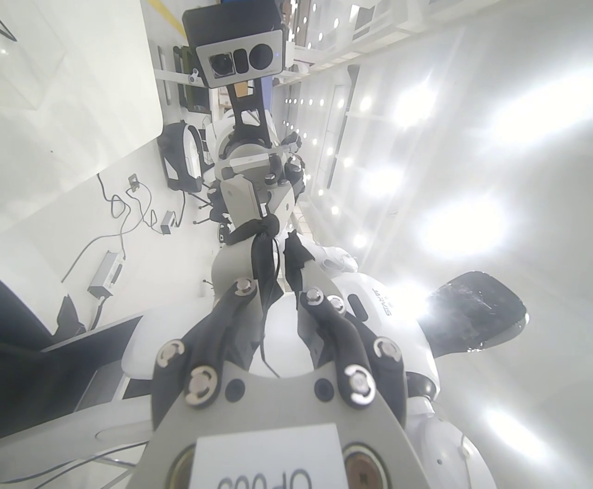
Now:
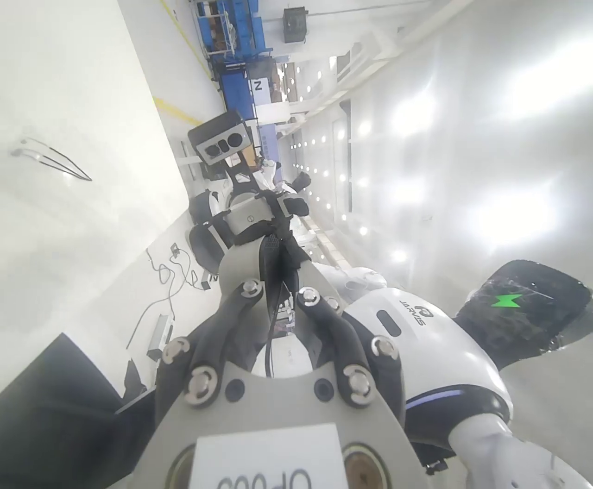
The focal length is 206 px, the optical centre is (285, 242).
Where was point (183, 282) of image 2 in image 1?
[139, 221]
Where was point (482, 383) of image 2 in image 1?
[423, 371]
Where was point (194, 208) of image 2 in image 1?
[164, 138]
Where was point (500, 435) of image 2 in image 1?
[426, 415]
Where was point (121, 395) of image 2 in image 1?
[52, 332]
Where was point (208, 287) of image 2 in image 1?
[168, 232]
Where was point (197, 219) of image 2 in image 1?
[165, 153]
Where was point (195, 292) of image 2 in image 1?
[152, 235]
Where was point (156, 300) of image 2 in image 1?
[104, 234]
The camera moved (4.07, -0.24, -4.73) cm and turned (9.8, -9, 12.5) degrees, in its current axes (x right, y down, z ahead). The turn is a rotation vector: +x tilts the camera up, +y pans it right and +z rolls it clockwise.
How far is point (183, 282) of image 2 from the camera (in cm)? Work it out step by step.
Match in image 1: (139, 221)
Lens distortion: small
With the camera's turn undone = (139, 221) rotated by (-9.8, 9, -12.5) degrees = (185, 283)
Disparity in x = 185 - 183 = 2 px, too small to triangulate
Depth ≈ 193.5 cm
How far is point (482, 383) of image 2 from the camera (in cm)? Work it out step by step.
Match in image 1: (423, 371)
Lens distortion: small
With the camera's turn undone = (423, 371) rotated by (-9.8, 9, -12.5) degrees = (539, 404)
Disparity in x = 539 - 482 = 57 px
Pixels from centre = 539 - 285 = 254 px
Depth = (focal length × move right - pixels from centre × move ahead) / disparity = (206 × 4.07 - 254 × (-4.73)) / 57 = (838.42 - (-1201.42)) / 57 = 2039.84 / 57 = 35.8 cm
